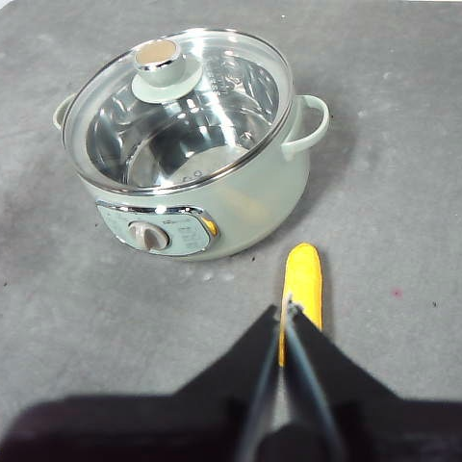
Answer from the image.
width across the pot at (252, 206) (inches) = 9.4
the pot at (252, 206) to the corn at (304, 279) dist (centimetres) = 8.7
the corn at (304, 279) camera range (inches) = 16.4
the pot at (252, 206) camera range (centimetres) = 41.8
